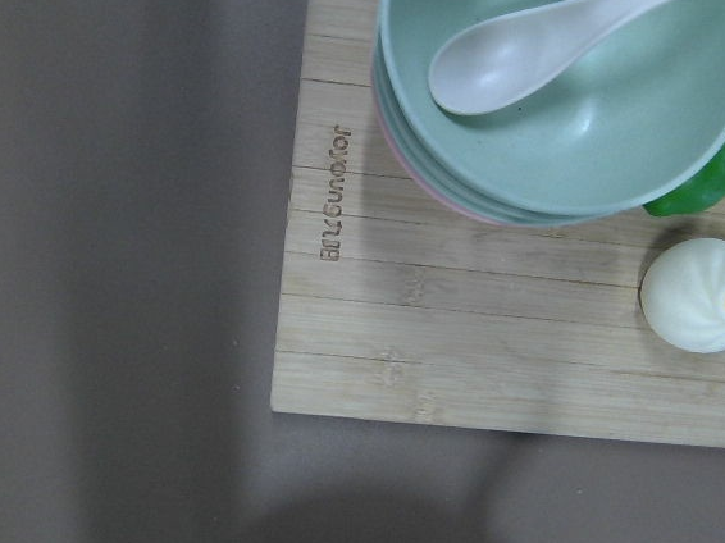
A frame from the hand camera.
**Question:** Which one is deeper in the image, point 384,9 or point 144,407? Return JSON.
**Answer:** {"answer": "point 144,407"}

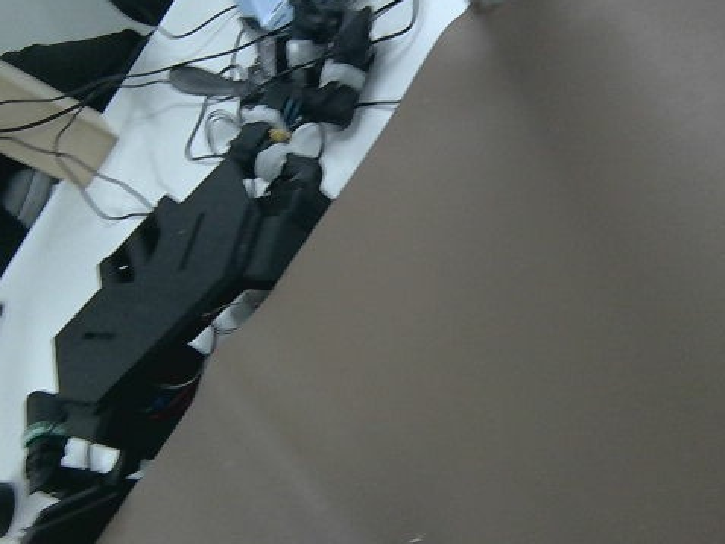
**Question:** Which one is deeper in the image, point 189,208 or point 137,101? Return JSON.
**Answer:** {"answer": "point 137,101"}

